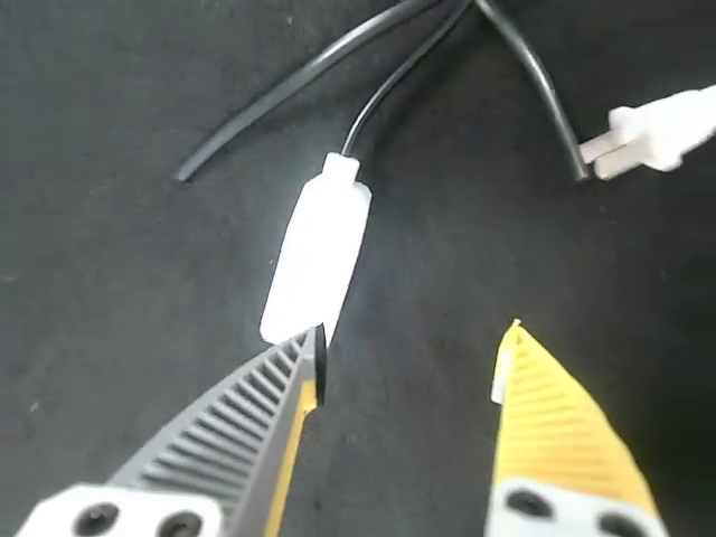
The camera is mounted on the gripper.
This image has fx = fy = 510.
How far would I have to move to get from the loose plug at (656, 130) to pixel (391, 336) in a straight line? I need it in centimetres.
9.7 centimetres.
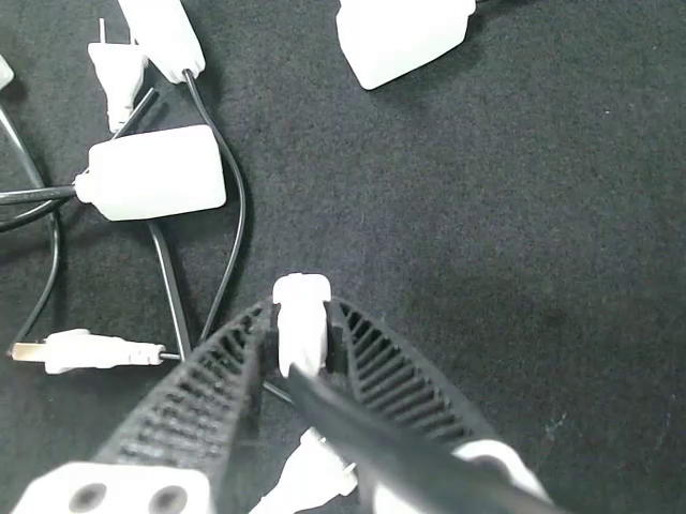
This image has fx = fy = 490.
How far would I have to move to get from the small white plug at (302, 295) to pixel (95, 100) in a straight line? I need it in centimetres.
16.2 centimetres.
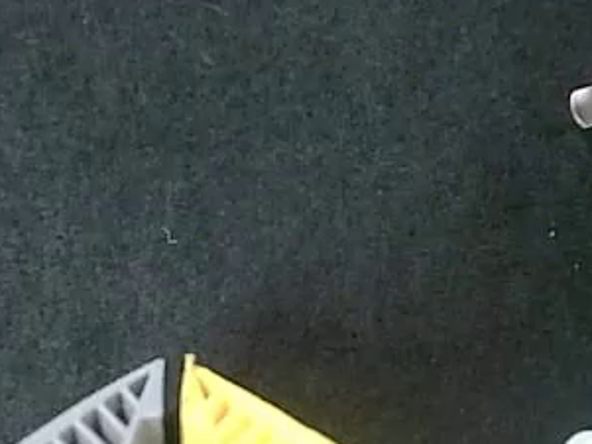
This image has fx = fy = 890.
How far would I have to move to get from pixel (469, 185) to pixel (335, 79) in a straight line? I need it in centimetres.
2.8 centimetres.
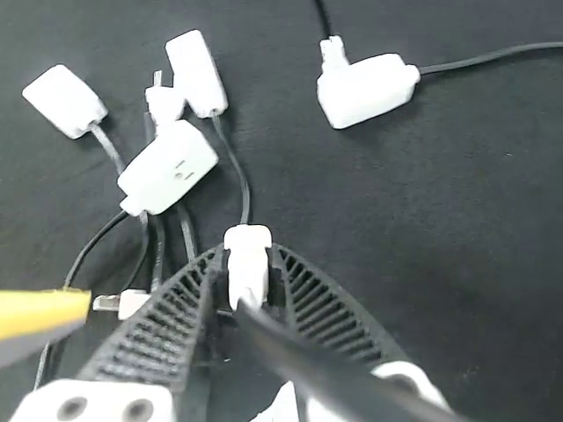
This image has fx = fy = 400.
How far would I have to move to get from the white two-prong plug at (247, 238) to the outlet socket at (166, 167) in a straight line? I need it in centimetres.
10.4 centimetres.
